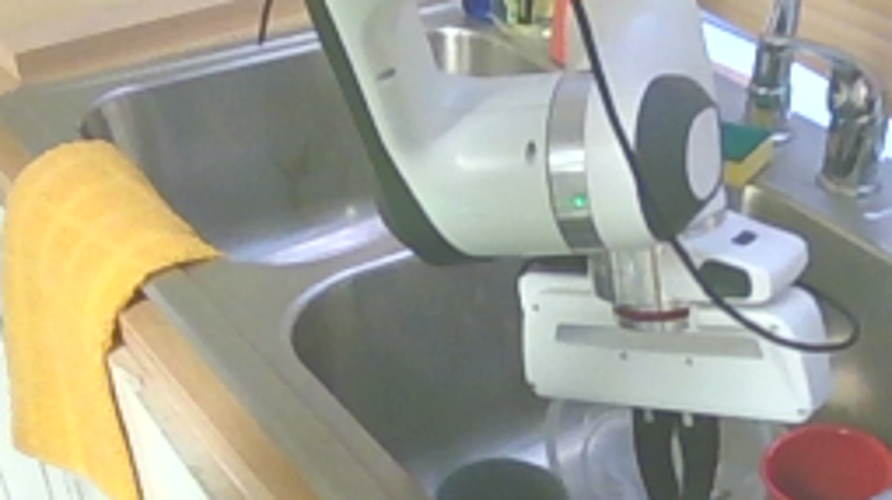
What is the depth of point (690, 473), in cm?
87.2
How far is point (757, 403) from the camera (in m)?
0.82
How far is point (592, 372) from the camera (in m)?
0.87
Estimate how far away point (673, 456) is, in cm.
88.0
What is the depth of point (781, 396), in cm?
80.7
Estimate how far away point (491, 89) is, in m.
0.71
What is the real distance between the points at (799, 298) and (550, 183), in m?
0.19
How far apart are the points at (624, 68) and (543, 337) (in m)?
0.23
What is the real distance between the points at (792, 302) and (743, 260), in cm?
4.1
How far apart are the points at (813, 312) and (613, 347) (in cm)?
12.8
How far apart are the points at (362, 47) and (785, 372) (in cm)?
31.6
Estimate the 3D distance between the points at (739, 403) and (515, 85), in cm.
24.0
